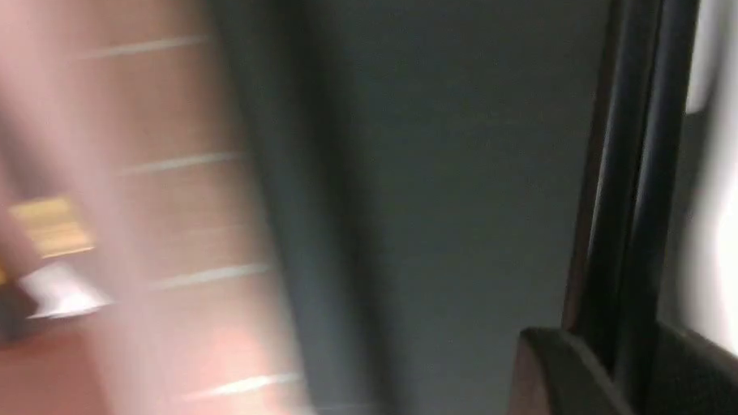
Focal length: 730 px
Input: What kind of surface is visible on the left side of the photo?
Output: A reddish-brown surface with pale lines
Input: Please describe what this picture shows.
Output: The picture is a blurry, tilted close-up of a broad dark grey surface with glossy black edges on the right, beside a reddish-brown area crossed by pale lines on the left.
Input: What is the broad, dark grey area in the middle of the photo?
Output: It is a smooth, flat, dark grey panel-like surface, although its exact identity is unclear.
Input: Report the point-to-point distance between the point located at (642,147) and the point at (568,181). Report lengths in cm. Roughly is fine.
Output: About 15cm.
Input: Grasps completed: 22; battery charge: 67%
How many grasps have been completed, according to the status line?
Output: According to the status line, 22 grasps have been completed.
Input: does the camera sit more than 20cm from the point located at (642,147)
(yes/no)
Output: No.
